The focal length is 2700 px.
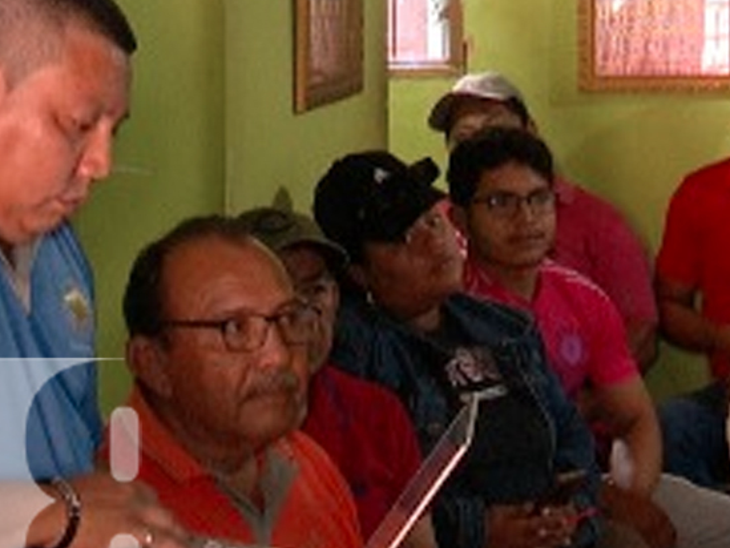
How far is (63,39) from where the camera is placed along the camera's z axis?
265 cm

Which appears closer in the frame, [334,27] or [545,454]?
[545,454]

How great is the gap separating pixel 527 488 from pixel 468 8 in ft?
10.7

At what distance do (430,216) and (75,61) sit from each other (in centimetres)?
203

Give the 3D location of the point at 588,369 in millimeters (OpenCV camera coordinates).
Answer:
(450, 192, 5503)

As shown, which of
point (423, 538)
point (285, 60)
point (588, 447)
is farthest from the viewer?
point (285, 60)

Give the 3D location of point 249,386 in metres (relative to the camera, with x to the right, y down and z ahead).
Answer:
(-0.14, 0.14, 3.34)

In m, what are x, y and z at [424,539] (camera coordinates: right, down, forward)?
(0.09, 0.40, 4.06)

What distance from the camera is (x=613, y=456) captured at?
5.58 m

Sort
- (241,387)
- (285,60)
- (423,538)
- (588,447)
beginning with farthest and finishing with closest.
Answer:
(285,60), (588,447), (423,538), (241,387)

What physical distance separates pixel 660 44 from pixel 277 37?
6.68 feet

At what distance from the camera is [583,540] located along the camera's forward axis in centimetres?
473

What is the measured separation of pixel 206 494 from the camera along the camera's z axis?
3355 mm

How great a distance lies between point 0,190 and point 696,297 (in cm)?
473

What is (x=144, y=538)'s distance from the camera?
2.60 meters

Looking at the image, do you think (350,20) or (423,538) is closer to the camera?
(423,538)

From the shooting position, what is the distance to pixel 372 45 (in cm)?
683

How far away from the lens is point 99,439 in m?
2.98

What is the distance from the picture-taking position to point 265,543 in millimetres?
3397

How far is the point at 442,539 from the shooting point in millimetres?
4397

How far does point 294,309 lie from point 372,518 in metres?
0.79

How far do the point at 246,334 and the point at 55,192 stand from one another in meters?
0.73

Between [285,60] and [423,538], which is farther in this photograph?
[285,60]
